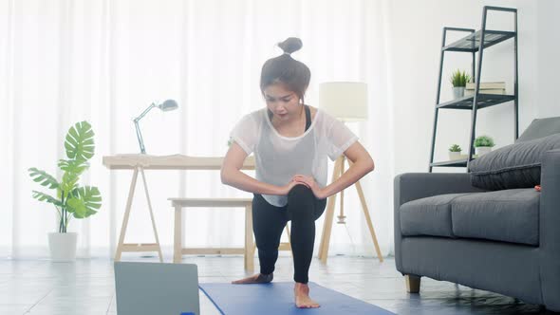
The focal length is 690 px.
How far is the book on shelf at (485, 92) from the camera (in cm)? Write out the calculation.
Edges: (464, 92), (506, 92)
Actual span ≈ 25.3 cm
Apparent span = 506 − 464 = 42 px
Distance from the camera = focal length × actual span / apparent span = 690 × 25.3 / 42 = 415.6 cm
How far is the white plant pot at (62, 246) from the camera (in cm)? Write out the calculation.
Edges: (62, 232), (62, 261)
Actual span ≈ 20.1 cm
Apparent span = 261 − 232 = 29 px
Distance from the camera = focal length × actual span / apparent span = 690 × 20.1 / 29 = 478.2 cm
